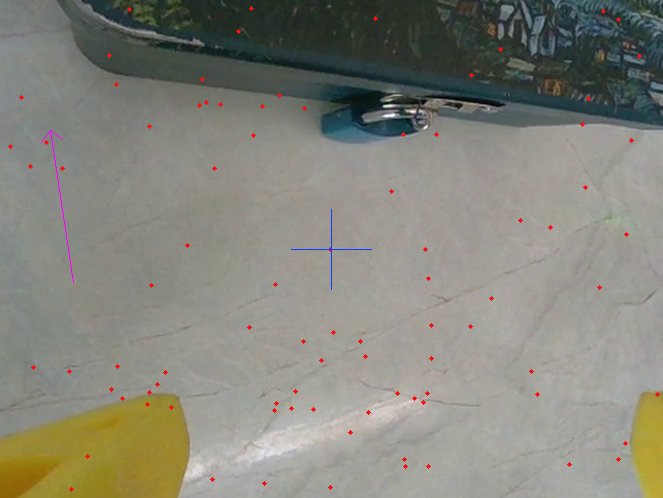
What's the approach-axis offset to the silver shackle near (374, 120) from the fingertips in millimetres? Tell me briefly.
About 87 millimetres along the axis.
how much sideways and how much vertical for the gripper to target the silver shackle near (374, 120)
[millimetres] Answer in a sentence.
Shift 9 millimetres to the left and 26 millimetres up.
